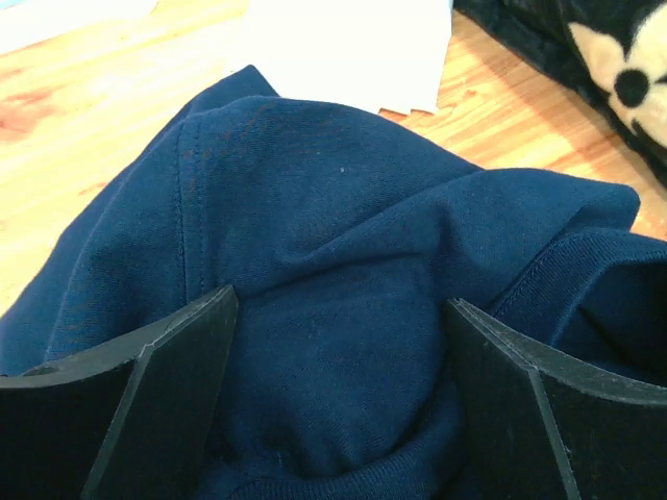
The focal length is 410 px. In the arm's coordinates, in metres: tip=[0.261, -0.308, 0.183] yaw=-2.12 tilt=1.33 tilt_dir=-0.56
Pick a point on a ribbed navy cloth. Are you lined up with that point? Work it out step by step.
Ribbed navy cloth: at (344, 224)
Spot straight below the gripper: (337, 304)
Error right in the image ~ 0.001 m
Error up in the image ~ 0.018 m
Image right, in the arm's axes = (cos(yaw), sin(yaw)) = (cos(-2.12), sin(-2.12)) = (-0.522, -0.853)
Image up, in the arm's axes = (-sin(yaw), cos(yaw)) = (0.853, -0.522)
Move = error right * image right + error up * image up = 0.001 * (-0.522, -0.853) + 0.018 * (0.853, -0.522) = (0.015, -0.010) m
Goal = tip + move = (0.261, -0.308) + (0.015, -0.010) = (0.276, -0.318) m
Distance to move = sqrt(0.015**2 + (-0.010)**2) = 0.018 m
Lined up (within 0.02 m)? 0.018 < 0.02, so yes
